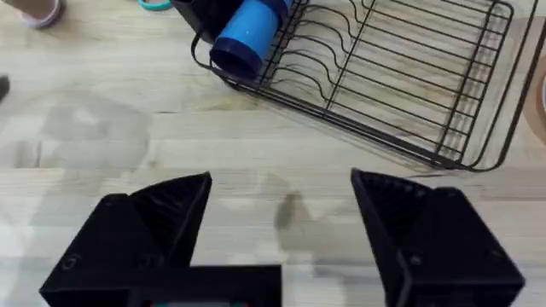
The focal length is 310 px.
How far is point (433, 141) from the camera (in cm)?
44.6
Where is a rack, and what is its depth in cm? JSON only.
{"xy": [397, 71], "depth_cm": 47.6}
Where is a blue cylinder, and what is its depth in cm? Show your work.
Pixel: (240, 50)
Endpoints: (230, 22), (270, 42)
Span in the image = √((270 - 230)² + (42 - 22)²) = 45 px
Real span ≈ 6.1 cm
Depth = focal length · real span / span in the image = 310 · 6.1 / 45 = 42.0 cm
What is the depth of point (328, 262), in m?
0.43
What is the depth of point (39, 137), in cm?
52.3
